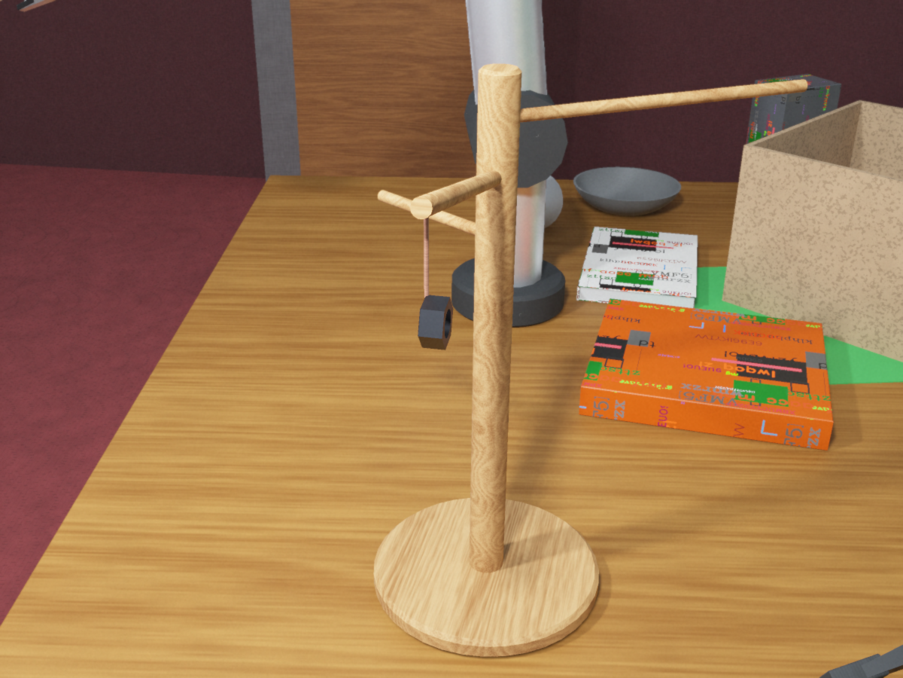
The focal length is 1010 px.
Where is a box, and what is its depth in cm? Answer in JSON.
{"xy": [710, 374], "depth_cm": 88.3}
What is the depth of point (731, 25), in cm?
317.4
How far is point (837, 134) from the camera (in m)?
1.147
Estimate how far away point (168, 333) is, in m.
2.550
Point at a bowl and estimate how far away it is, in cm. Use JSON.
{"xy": [626, 190], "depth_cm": 138.3}
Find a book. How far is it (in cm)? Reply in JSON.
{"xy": [640, 267], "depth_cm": 112.2}
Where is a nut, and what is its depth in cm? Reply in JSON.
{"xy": [435, 322], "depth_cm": 41.1}
